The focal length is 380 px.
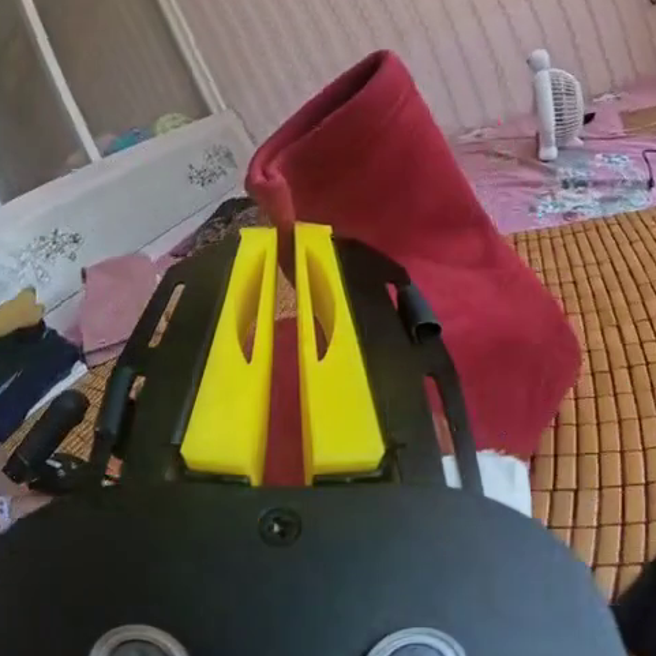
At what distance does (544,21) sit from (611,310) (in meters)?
1.354

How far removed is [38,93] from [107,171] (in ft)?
1.604

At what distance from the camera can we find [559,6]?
3.134ft

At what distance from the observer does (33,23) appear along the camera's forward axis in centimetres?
87.8

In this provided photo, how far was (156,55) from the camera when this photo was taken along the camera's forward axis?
4.858ft

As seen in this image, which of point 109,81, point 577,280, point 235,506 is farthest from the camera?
point 109,81

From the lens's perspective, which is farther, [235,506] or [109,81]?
[109,81]

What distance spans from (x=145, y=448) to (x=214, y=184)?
5.824 ft

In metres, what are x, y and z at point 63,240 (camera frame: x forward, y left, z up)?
(1.082, 0.905, 0.254)

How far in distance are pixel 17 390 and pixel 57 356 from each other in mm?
130

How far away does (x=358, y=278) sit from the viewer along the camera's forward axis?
95 millimetres

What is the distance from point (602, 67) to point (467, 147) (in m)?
0.718

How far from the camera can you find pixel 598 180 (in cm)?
67.3

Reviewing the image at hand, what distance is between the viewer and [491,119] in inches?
53.83

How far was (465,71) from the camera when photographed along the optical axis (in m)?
1.282

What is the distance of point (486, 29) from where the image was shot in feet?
3.717

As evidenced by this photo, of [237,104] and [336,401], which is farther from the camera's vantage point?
[237,104]

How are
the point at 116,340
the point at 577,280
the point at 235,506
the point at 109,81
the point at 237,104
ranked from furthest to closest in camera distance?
the point at 237,104, the point at 109,81, the point at 116,340, the point at 577,280, the point at 235,506

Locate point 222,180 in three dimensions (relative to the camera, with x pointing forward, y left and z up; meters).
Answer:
(1.666, 0.501, 0.688)

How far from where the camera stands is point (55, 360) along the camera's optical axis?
2.484 feet

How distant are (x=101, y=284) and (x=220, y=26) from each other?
1.562m

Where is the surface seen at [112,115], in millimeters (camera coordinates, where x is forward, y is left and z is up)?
(1348, 980, 919)

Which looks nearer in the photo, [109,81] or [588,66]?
[588,66]
